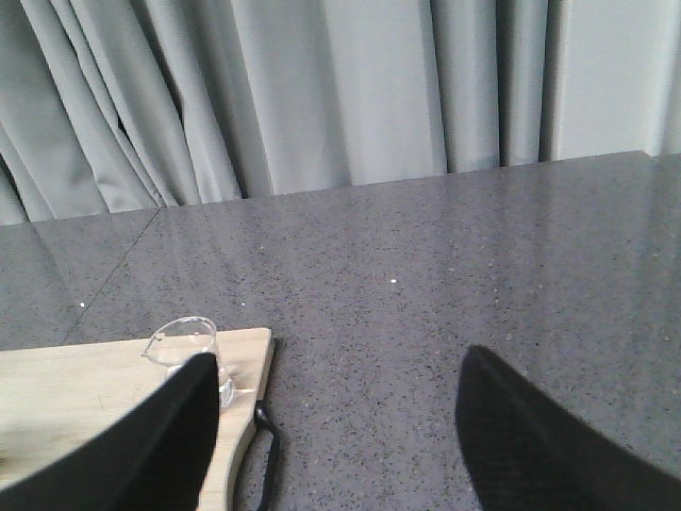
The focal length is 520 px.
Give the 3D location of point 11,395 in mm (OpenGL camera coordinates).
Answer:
(-275, -125, -434)

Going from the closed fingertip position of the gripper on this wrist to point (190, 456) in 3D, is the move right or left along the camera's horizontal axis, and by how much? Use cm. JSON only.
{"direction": "left", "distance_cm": 2.9}

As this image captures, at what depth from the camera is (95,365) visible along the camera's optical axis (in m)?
0.45

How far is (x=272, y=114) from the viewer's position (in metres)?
0.69

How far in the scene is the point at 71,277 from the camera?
2.063 feet

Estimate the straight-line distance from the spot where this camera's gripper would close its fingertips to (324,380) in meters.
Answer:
0.32

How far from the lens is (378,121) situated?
0.70 m

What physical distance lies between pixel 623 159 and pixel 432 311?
1.296 ft

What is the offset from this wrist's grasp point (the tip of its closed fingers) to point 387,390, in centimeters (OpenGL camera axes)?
(3.3, -8.0, -28.6)

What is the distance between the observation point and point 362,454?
1.173 feet

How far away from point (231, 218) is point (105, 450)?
0.65m

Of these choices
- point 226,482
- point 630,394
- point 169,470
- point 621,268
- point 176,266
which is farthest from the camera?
point 176,266

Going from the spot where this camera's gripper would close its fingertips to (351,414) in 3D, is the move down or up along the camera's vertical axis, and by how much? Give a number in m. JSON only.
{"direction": "down", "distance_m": 0.094}

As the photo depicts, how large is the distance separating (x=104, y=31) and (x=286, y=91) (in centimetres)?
22.8

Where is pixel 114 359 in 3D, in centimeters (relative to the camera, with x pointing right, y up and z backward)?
(-20.0, -10.0, -45.6)

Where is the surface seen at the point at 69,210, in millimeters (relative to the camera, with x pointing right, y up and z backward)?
(-407, 51, -778)

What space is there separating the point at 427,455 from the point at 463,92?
484 mm

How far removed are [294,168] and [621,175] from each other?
0.42m

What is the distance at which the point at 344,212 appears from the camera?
2.219ft

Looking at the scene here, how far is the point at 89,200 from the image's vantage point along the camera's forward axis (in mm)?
776

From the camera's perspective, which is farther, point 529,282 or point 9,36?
point 9,36

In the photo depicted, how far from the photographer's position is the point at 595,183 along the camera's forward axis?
64.4 cm

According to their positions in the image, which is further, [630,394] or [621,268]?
[621,268]

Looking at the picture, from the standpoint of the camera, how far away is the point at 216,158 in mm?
727

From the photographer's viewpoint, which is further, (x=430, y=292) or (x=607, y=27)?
(x=607, y=27)

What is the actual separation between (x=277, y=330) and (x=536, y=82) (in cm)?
46.5

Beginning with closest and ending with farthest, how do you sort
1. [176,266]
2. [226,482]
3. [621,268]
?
[226,482] → [621,268] → [176,266]
